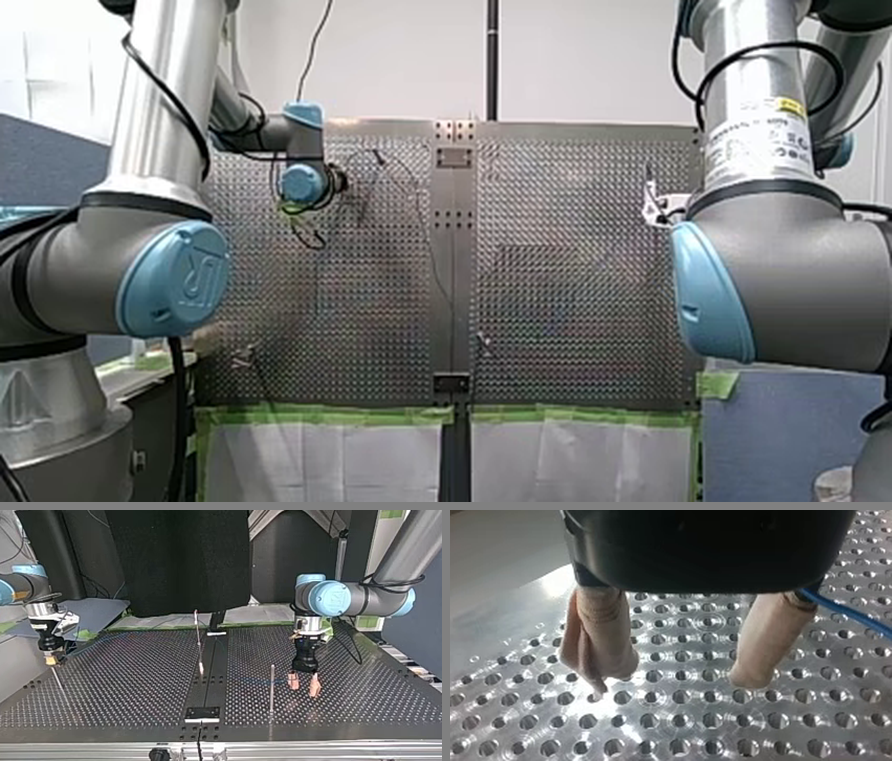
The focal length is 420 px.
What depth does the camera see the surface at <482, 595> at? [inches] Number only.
64.0

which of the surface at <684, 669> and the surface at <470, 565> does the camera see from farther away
surface at <470, 565>

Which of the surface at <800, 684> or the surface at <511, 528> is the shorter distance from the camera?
surface at <800, 684>

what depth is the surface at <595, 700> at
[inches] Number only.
8.1

